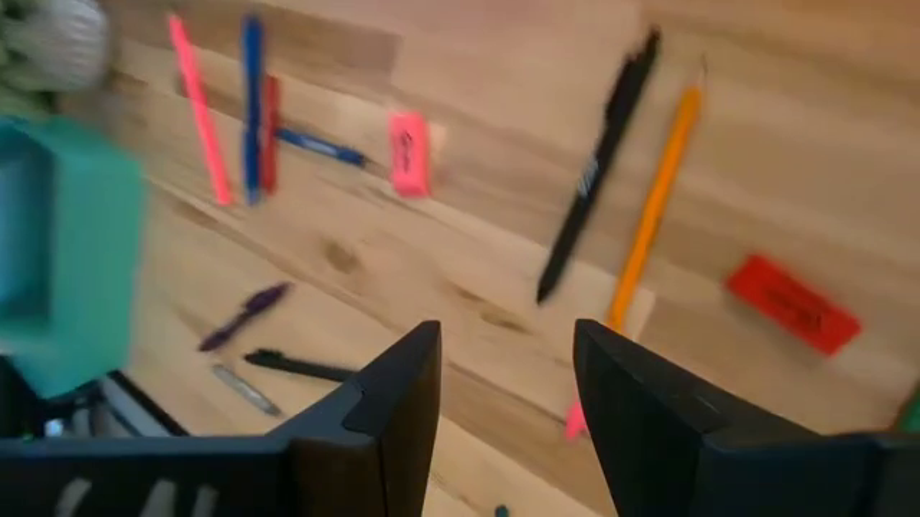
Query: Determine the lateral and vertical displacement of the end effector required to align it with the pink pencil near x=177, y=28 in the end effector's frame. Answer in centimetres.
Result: 25.6 to the left / 10.2 up
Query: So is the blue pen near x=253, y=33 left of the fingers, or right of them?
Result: left
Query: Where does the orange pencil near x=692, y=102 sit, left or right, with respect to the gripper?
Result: right
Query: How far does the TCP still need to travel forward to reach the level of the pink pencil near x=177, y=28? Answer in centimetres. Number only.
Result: 33.4
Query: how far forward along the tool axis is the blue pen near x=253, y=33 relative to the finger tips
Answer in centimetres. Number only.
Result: 28.2
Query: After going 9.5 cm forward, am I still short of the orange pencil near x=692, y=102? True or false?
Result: true
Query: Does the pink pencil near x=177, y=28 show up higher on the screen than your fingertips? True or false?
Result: true
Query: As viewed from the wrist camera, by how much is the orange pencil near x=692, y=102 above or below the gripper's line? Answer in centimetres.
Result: 4.9 up
